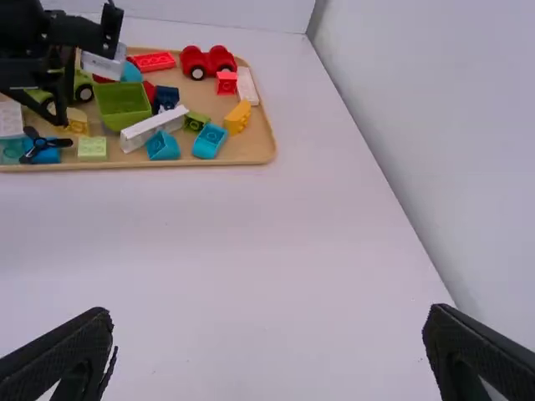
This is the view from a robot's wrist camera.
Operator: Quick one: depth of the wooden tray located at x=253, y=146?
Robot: Measured from the camera, the wooden tray located at x=253, y=146 is 50.3 centimetres away.
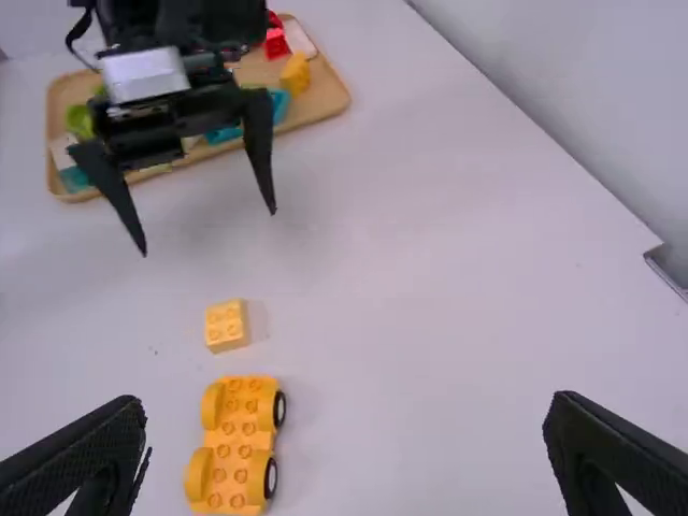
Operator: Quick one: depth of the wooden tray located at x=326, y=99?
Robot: Measured from the camera, the wooden tray located at x=326, y=99 is 54.5 centimetres away.
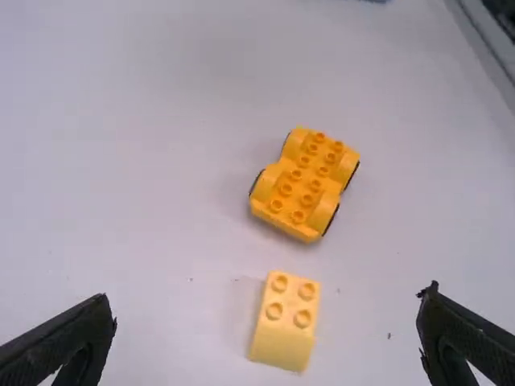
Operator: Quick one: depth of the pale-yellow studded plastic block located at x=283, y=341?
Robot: Measured from the camera, the pale-yellow studded plastic block located at x=283, y=341 is 17.0 centimetres away.
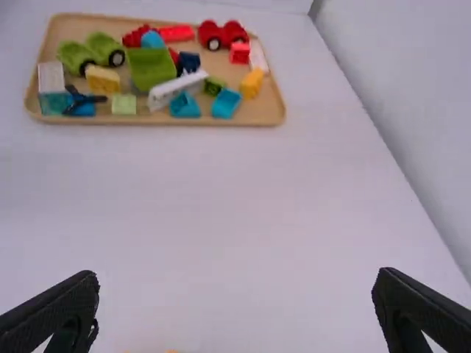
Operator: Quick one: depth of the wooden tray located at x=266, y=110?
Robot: Measured from the camera, the wooden tray located at x=266, y=110 is 48.2 centimetres away.
